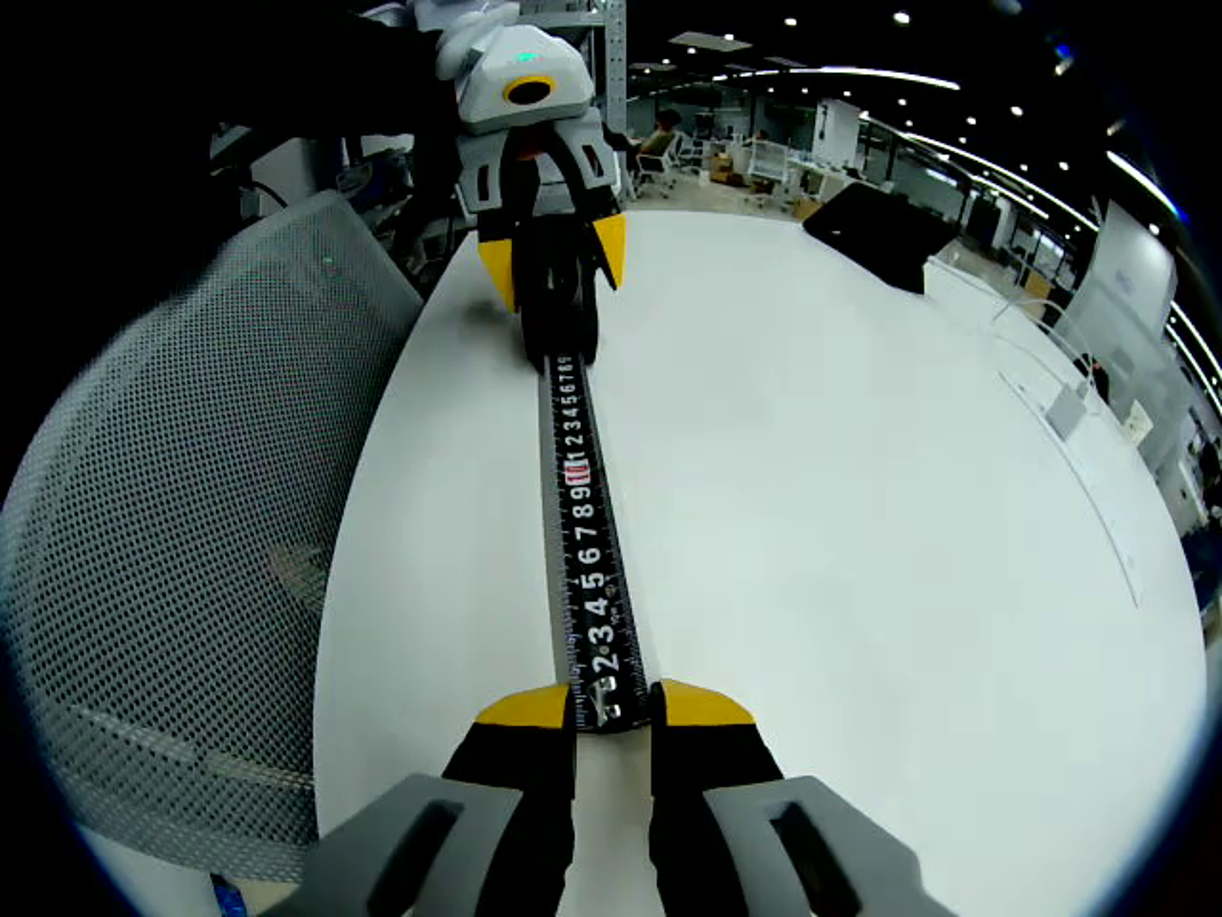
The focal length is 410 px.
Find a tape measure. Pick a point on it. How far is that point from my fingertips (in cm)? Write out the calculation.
Where the fingertips would meet: pixel (626, 667), depth ≈ 12.5 cm
Tape measure: pixel (608, 682), depth ≈ 11.4 cm
Ahead = object depth - fingertip depth = 11.4 - 12.5 = -1.1 cm
Right of the fingertips ≈ -0.6 cm
Down from the fingertips ≈ 0.0 cm
Total distance = √(ahead² + right² + down²) = √((-1.1)² + (-0.6)² + 0.0²) = 1.3 cm
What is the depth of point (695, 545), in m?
0.16
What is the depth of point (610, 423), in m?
0.20
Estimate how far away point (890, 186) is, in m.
3.03
